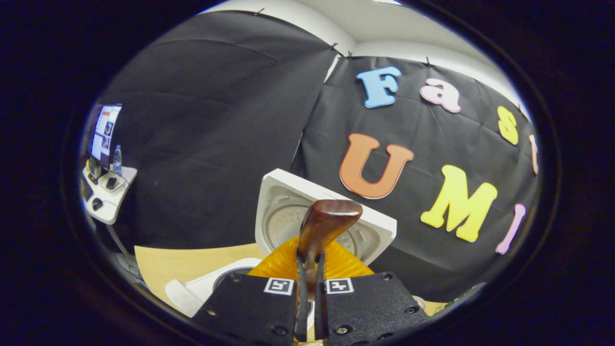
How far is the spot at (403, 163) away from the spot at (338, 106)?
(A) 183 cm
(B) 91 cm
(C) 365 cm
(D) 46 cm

D

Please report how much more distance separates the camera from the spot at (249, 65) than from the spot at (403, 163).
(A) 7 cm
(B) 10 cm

B

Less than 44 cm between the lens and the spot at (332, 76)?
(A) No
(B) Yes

A

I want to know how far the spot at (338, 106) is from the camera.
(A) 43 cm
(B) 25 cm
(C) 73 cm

C

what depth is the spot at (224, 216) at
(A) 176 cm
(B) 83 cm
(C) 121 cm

B

